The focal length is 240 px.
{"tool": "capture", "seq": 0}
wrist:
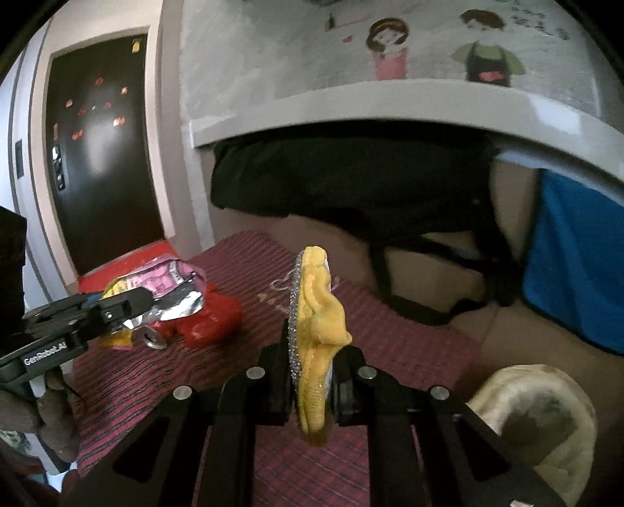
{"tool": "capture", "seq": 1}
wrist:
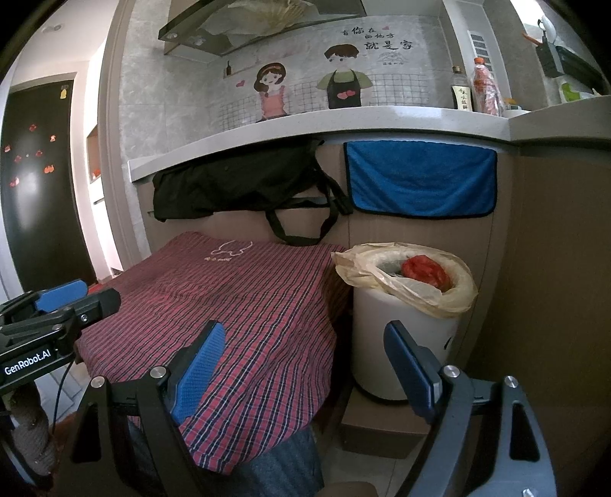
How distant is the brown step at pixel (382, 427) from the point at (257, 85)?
151.2 centimetres.

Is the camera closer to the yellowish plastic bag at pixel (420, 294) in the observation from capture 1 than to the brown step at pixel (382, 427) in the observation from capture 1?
Yes.

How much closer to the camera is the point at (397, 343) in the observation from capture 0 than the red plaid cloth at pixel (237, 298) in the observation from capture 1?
9.7 centimetres.

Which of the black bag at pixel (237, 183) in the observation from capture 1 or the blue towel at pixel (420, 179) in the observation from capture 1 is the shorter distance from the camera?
The blue towel.

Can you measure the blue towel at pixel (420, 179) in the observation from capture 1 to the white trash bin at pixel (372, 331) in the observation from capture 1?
33.6 centimetres.

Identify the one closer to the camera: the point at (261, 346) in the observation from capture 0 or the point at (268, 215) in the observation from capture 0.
The point at (261, 346) in the observation from capture 0.

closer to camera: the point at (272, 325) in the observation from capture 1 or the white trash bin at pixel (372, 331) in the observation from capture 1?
The point at (272, 325) in the observation from capture 1.

